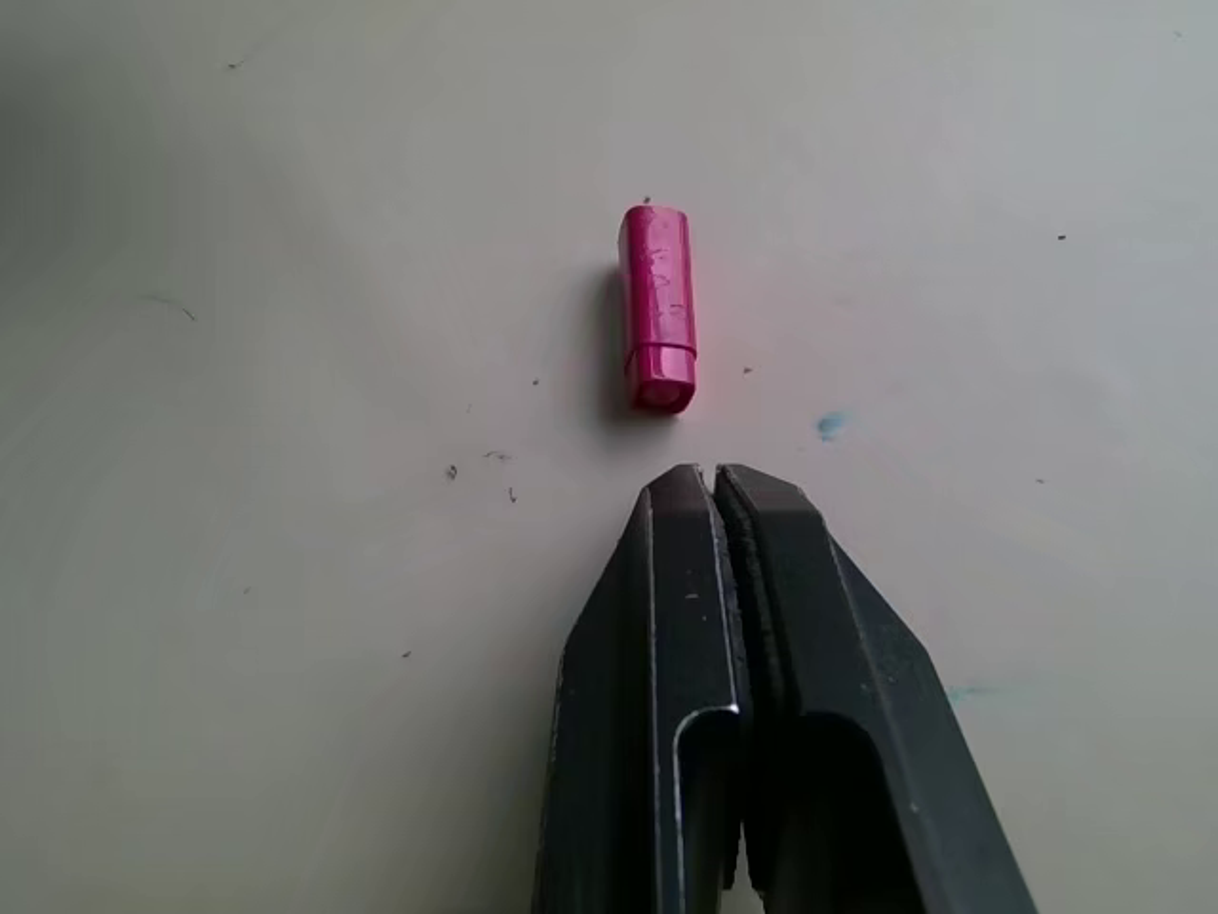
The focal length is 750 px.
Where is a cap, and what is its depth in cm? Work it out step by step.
Position in the image: (655, 303)
Endpoints: (654, 206), (663, 413)
Size in the image = sqrt((663 - 654)**2 + (413 - 206)**2) = 207 px
Real size ~ 3.2 cm
Depth = focal length * real size / size in the image = 750 * 3.2 / 207 = 11.6 cm
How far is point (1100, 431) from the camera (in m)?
0.110
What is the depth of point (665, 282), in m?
0.111
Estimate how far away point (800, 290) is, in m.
0.123
